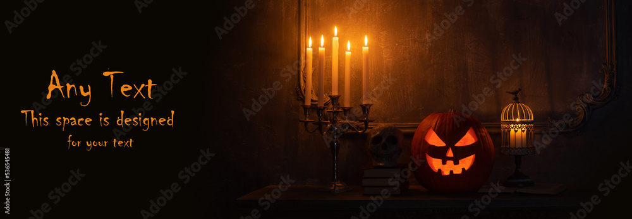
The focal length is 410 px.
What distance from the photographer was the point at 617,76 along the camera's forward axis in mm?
2102

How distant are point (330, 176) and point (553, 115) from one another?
1.20 metres

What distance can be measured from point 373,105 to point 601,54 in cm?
120

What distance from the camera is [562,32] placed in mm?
2178

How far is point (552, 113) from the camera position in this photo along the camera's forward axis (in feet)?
7.04

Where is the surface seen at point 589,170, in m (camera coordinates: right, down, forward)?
(1.40, 0.31, 2.12)

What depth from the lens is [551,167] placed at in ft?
7.04

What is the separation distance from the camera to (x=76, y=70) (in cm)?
233

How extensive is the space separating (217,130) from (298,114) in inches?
18.0

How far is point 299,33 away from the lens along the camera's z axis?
2236mm

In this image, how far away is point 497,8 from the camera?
2213 millimetres

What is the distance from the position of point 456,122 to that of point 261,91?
3.36 feet

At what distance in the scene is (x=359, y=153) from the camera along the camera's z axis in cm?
222

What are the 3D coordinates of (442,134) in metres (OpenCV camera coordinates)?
(0.56, 0.11, 1.85)

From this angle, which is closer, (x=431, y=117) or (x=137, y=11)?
(x=431, y=117)

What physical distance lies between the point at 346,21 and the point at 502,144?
1.02 metres

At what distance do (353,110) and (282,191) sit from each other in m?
0.58

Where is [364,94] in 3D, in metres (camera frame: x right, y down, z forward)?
(0.23, -0.07, 1.91)

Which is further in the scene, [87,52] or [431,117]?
[87,52]

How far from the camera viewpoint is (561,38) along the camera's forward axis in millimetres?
2176
